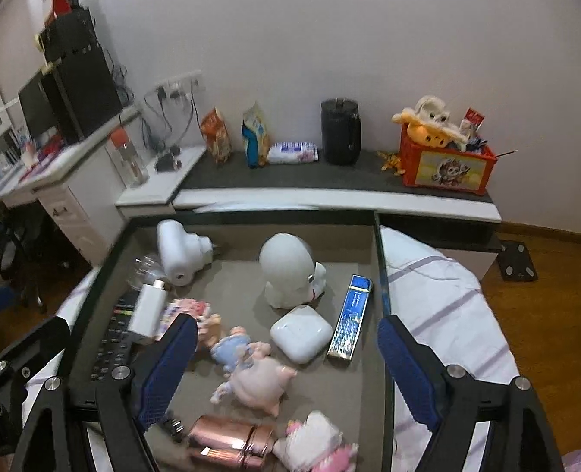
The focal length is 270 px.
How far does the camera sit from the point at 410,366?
3.00 inches

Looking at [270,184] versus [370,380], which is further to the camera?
[270,184]

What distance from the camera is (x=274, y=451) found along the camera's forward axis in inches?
5.40

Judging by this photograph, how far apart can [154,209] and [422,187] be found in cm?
97.7

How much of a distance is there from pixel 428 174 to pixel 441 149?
10.3 cm

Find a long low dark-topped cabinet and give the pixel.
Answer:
[334, 185]

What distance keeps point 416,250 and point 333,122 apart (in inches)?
26.91

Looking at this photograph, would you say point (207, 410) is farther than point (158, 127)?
No

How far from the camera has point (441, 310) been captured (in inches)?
8.36

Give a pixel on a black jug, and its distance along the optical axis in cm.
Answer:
(340, 131), 83.7 cm

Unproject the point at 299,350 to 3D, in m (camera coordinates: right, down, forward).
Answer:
(0.007, 0.087, 0.190)

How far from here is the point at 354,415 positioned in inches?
6.48

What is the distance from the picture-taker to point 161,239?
248 mm

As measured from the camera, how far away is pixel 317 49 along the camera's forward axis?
2.512 ft

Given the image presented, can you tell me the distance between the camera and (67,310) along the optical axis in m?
0.258

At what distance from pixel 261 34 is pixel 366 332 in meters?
0.981

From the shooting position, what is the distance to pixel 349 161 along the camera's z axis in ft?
3.039

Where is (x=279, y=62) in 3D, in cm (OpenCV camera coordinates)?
(-3.8, -63.5, 82.3)

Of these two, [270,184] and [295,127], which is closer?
[270,184]
